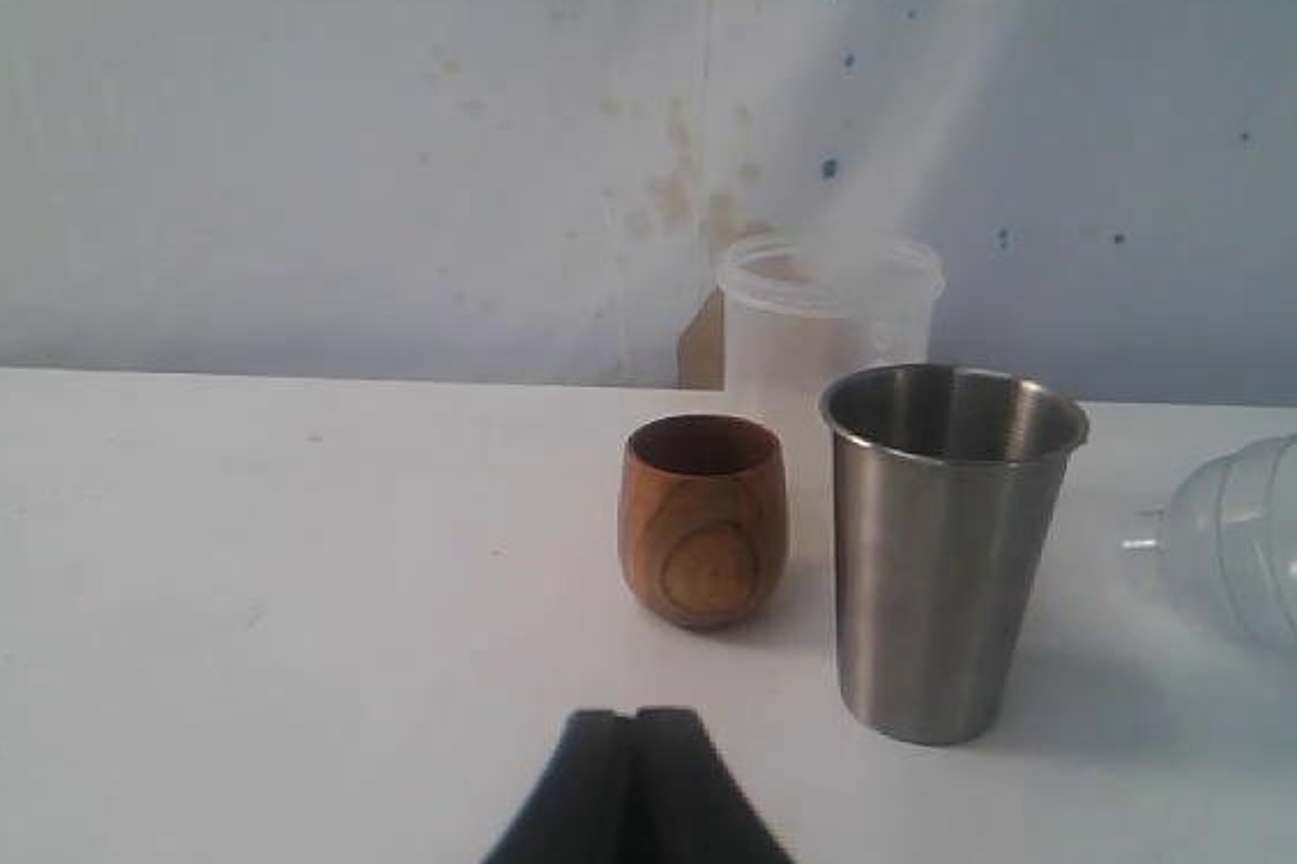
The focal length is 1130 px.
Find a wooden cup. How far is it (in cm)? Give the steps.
Position in the image: (701, 519)
Opposite edges: (703, 415), (703, 627)
Apparent span = 627 − 415 = 212 px
Actual span ≈ 9.4 cm
Distance = focal length × actual span ÷ apparent span = 1130 × 9.4 ÷ 212 = 50.1 cm
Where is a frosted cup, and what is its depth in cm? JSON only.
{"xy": [1249, 544], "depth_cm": 48.7}
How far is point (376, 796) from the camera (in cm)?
40.3
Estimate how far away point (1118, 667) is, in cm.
47.1
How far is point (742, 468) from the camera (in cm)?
49.7
